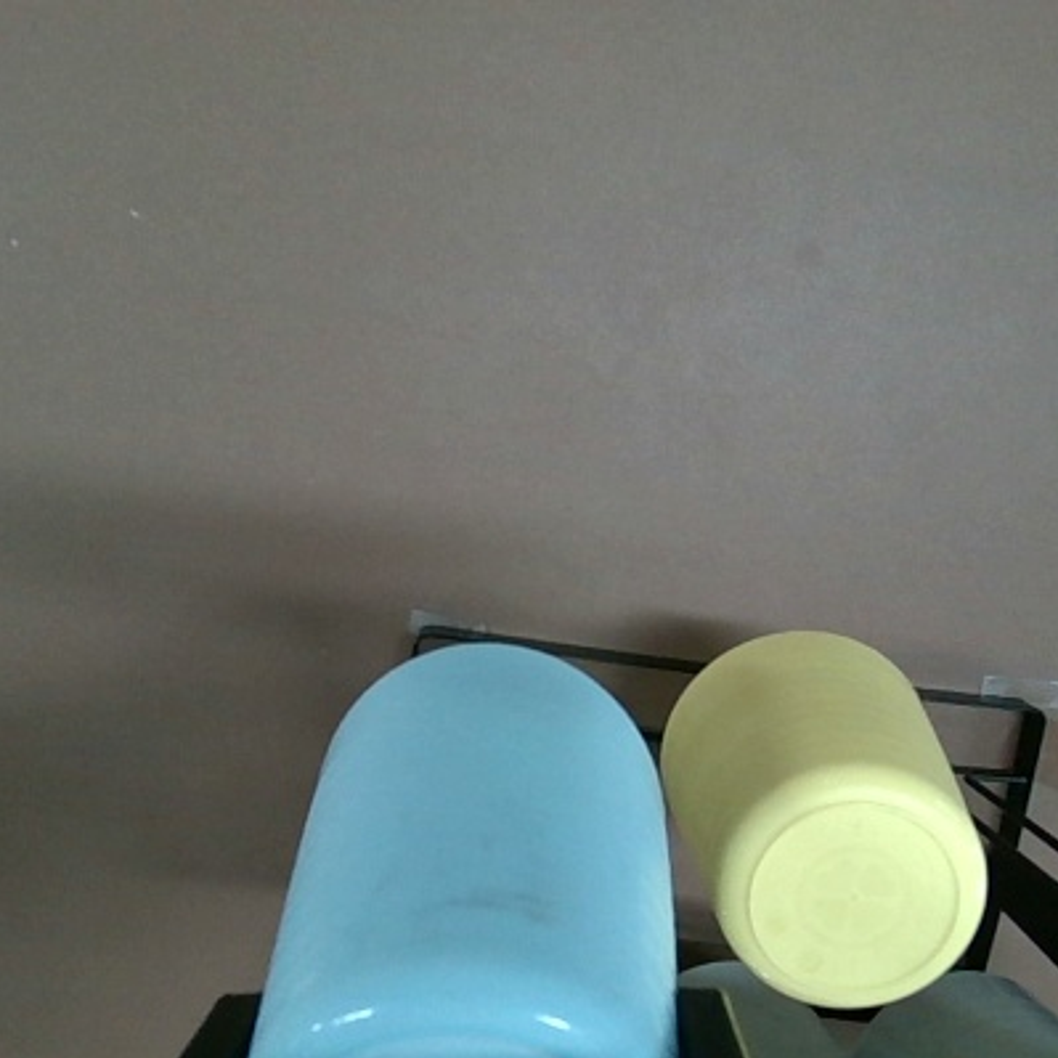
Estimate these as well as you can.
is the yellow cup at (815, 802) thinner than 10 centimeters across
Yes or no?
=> yes
